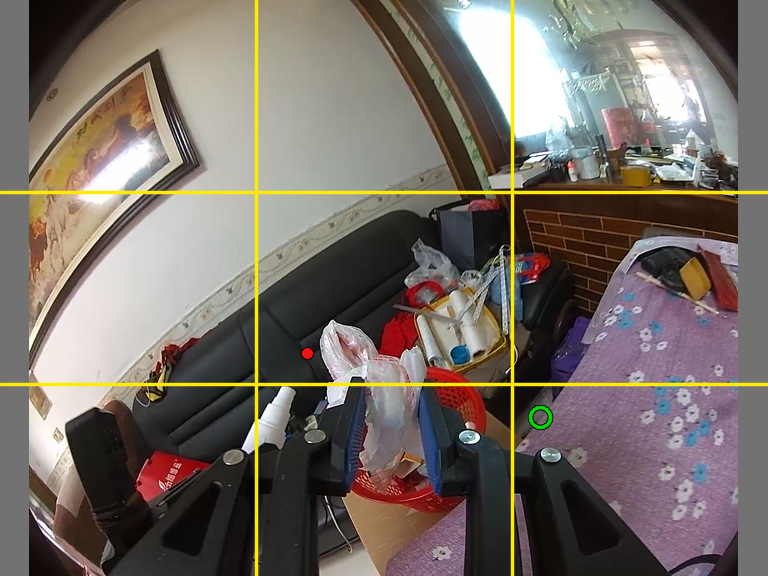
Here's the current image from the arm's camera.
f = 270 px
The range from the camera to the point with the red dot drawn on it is 1.055 m.
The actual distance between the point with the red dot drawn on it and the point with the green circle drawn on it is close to 1.008 m.
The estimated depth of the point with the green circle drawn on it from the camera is 0.960 m.
